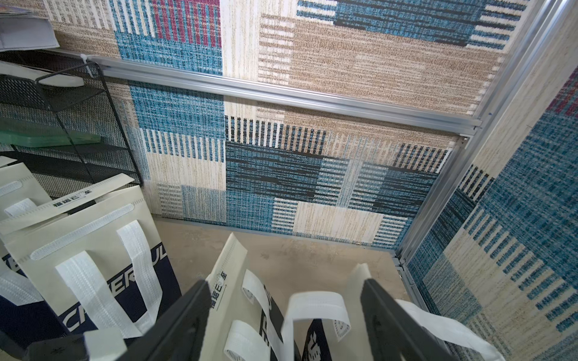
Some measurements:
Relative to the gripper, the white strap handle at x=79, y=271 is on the left.
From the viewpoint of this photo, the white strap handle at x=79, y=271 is 218 mm away.
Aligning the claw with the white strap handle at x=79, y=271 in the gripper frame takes 224 mm to the left and 93 mm down.
